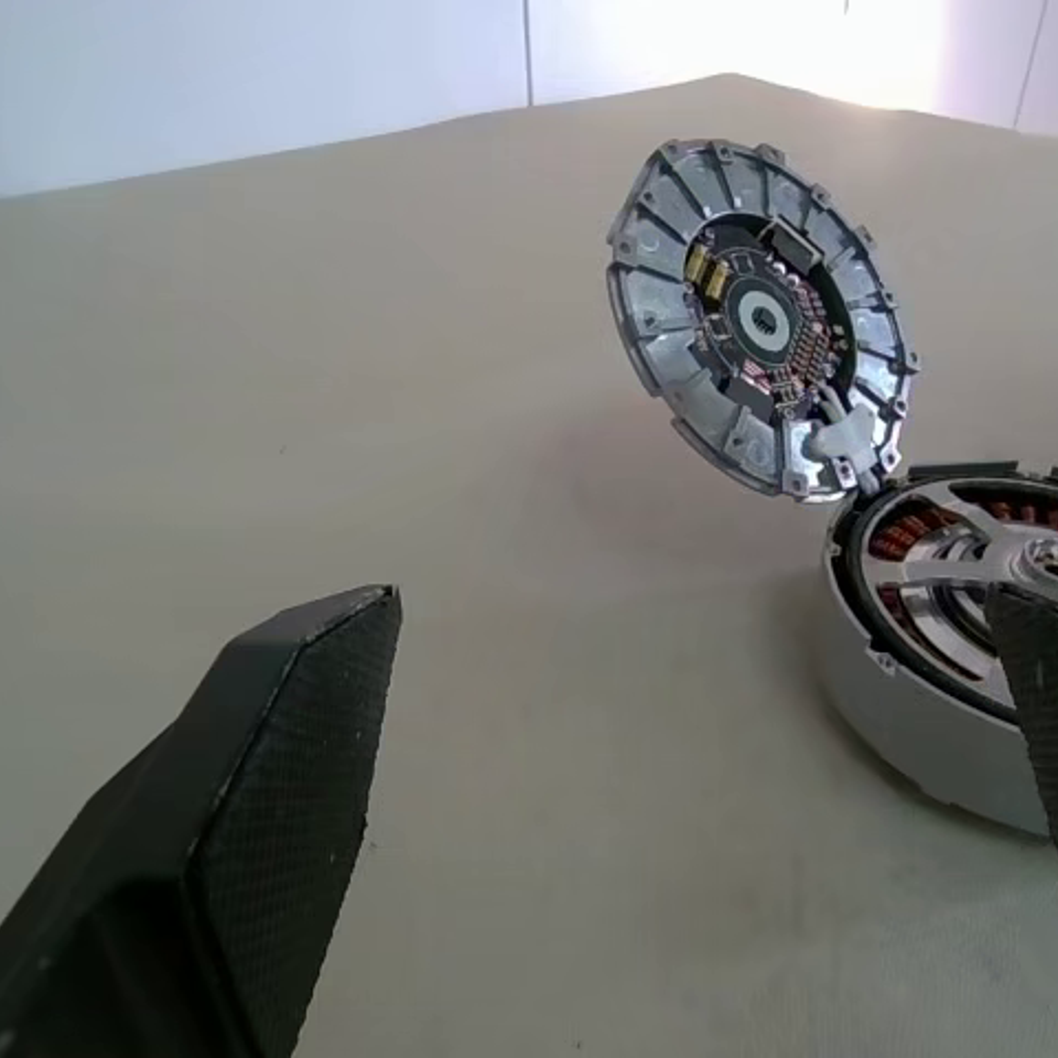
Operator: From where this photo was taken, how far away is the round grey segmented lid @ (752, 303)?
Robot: about 20.1cm
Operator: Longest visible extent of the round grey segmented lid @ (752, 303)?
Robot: about 8.7cm
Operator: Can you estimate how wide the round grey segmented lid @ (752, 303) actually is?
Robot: about 6.2cm
